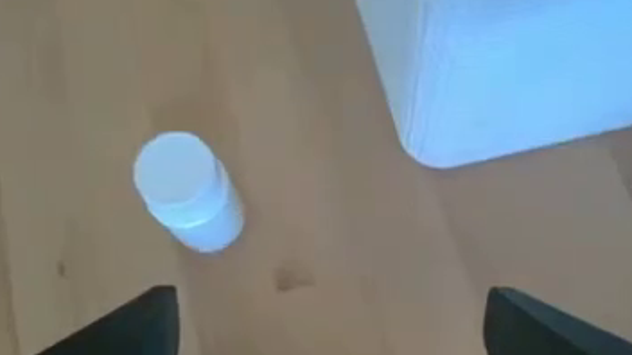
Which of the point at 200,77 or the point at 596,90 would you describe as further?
the point at 200,77

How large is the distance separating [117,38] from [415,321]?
24.1cm

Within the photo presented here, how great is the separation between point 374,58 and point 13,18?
229 mm

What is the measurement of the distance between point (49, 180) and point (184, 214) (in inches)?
4.82

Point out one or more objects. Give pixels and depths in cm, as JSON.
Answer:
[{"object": "white bottle", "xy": [189, 189], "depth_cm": 23.9}]

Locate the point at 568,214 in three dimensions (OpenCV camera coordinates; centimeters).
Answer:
(12.6, 1.9, 29.8)

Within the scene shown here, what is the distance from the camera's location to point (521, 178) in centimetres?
30.7

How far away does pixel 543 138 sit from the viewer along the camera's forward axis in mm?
299

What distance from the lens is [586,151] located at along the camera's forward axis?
12.22 inches

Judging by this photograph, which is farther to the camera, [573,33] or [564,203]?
[564,203]

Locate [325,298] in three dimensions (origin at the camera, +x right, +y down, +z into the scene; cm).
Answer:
(0.5, 6.1, 28.9)

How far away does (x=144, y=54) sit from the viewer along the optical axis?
0.350m

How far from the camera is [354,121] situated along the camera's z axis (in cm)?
32.5

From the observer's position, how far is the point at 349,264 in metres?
0.295

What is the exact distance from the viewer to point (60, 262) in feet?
0.996

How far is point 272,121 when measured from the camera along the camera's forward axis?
12.91 inches

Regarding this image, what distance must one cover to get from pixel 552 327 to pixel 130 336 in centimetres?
6.2

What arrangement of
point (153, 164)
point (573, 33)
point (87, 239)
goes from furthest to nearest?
1. point (87, 239)
2. point (153, 164)
3. point (573, 33)
